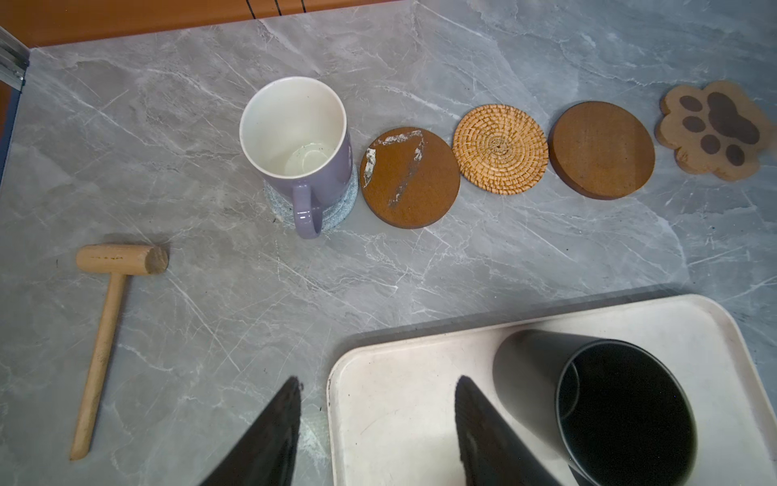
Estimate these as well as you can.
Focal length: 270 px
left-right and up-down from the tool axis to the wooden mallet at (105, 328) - left 26.1 centimeters / down 10.0 centimeters
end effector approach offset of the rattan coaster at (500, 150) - 25.4 centimeters
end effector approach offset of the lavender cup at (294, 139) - 23.7 centimeters
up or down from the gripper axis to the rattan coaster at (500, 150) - up
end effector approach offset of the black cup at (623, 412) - 6.4 centimeters
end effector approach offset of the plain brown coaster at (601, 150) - 24.5 centimeters
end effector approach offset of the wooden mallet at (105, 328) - 13.2 centimeters
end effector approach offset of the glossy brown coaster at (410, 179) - 22.7 centimeters
